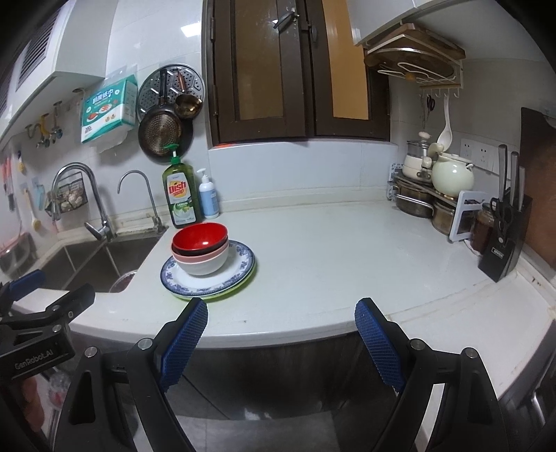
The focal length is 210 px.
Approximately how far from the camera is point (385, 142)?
76.5 centimetres

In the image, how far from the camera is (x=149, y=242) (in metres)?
0.696

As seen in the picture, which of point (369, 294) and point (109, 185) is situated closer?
point (369, 294)

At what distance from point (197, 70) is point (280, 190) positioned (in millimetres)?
563

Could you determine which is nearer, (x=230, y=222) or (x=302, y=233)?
(x=302, y=233)

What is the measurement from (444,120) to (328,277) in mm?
682

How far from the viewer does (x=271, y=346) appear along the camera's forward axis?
0.338 m

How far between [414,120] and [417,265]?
2.121 feet

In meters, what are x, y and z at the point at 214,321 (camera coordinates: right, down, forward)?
(-0.115, 0.142, 0.340)

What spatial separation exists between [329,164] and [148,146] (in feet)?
2.215

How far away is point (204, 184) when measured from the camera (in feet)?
2.256

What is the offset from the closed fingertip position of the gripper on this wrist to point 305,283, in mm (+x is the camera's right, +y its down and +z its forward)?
(47, 52, 293)

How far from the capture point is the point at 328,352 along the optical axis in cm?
37.0

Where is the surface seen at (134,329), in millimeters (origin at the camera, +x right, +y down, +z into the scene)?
(-276, 170, 309)

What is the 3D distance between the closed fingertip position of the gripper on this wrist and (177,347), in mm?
72

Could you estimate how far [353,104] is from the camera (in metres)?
0.720

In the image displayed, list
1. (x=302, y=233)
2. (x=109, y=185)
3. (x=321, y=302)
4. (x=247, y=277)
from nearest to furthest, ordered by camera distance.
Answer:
(x=321, y=302), (x=247, y=277), (x=302, y=233), (x=109, y=185)

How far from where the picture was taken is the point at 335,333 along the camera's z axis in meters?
0.336

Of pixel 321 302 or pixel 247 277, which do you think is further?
pixel 247 277

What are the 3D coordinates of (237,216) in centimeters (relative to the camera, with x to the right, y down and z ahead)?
(-15.6, -8.1, 74.9)

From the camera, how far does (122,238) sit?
0.692 metres

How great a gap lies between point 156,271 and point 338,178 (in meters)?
0.700

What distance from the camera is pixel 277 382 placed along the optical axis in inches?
17.38

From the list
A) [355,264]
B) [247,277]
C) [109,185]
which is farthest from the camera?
[109,185]

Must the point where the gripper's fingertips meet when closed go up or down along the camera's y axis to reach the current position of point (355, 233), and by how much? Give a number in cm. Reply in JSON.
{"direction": "up", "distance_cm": 5.4}

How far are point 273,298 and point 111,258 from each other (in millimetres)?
771

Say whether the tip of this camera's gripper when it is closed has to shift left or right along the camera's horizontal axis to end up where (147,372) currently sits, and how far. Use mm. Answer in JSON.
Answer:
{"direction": "left", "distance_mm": 48}
